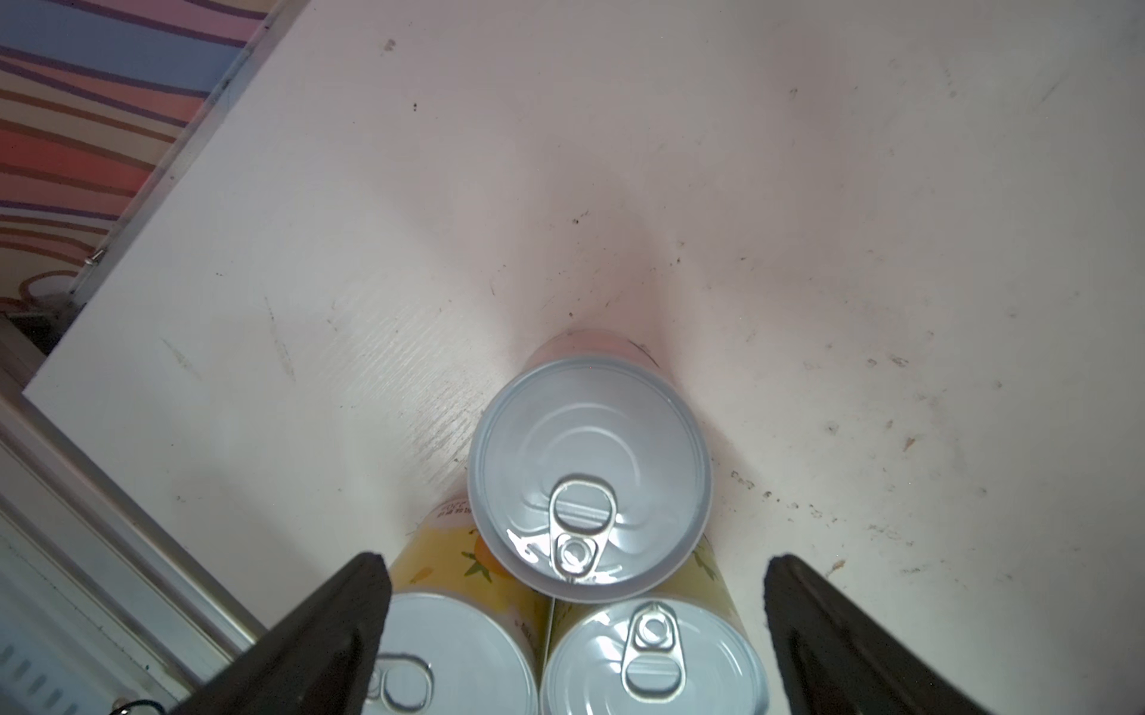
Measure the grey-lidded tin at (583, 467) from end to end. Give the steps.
Real size ≈ 7.5 cm
Edge pixels: (504, 388), (680, 564)
Apparent size = √((680 - 504)² + (564 - 388)²) = 249 px
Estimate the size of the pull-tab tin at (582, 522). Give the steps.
Real size ≈ 3.3 cm
Edge pixels: (582, 476), (582, 581)
Apparent size = 581 - 476 = 105 px
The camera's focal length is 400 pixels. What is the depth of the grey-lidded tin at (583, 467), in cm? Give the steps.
Distance from the camera = focal length · real size / apparent size = 400 · 7.5 / 249 = 12.0 cm
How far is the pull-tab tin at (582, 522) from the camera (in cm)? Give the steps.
Distance from the camera = focal length · real size / apparent size = 400 · 3.3 / 105 = 12.6 cm
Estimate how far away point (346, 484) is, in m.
0.19
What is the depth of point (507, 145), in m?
0.17
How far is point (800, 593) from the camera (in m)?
0.08
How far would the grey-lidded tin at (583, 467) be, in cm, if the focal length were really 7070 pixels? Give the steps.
Distance from the camera = focal length · real size / apparent size = 7070 · 7.5 / 249 = 213.0 cm
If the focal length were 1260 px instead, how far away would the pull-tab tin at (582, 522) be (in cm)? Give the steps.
Distance from the camera = focal length · real size / apparent size = 1260 · 3.3 / 105 = 39.6 cm
